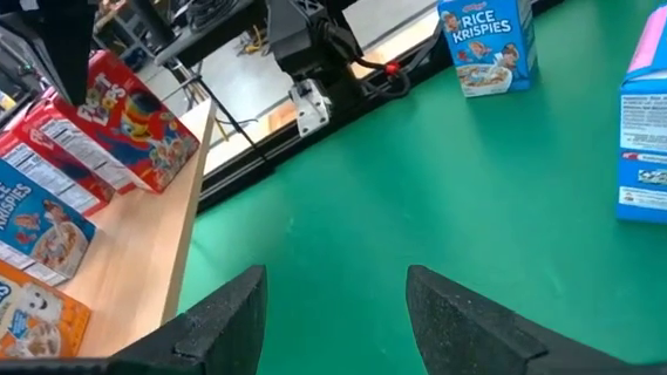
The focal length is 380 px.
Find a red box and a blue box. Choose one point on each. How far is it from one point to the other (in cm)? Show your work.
Red box: pixel (25, 148), depth ≈ 38.9 cm
Blue box: pixel (647, 88), depth ≈ 19.8 cm
Gap in the image plane ≈ 46.9 cm
Depth gap = 38.9 - 19.8 = 19.1 cm
Total distance = sqrt(gap in the image plane^2 + depth gap^2) = sqrt(46.9^2 + 19.1^2) = 50.6 cm
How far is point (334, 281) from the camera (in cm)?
39.0
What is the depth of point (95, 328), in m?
0.290
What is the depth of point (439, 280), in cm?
9.3
